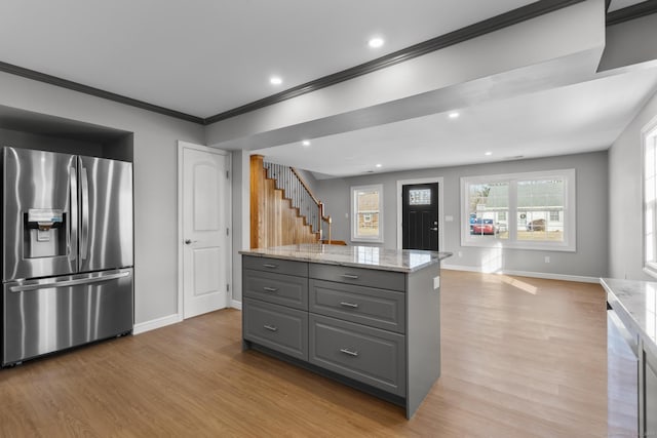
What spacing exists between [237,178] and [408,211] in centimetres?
506

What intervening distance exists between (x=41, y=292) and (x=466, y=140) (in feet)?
18.1

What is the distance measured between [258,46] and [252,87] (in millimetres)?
755

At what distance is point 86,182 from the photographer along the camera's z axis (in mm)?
2998

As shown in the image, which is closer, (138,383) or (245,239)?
(138,383)

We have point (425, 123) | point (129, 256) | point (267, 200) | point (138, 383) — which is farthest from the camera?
point (267, 200)

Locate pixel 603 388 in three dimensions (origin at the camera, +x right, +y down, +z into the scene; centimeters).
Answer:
(198, 122, 223)

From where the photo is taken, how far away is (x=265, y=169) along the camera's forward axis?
249 inches

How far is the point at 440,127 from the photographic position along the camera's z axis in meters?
4.23

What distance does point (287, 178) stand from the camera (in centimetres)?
708

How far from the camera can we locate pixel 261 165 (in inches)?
206

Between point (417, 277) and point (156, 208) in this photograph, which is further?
point (156, 208)

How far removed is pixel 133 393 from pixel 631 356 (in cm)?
283

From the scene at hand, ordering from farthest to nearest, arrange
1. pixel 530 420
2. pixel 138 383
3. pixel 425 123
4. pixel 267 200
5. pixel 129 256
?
pixel 267 200, pixel 425 123, pixel 129 256, pixel 138 383, pixel 530 420

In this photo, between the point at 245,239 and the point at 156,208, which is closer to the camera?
the point at 156,208

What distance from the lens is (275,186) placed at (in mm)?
6316

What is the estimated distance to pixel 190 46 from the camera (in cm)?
232

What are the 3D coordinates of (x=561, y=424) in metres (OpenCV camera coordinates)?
(1.40, 1.24, 1.87)

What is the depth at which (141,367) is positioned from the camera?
104 inches

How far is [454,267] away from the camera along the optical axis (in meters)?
7.41

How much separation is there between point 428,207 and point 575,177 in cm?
293

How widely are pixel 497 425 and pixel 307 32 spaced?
9.20 ft

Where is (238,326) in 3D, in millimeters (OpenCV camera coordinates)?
(-1053, 1264, 3635)
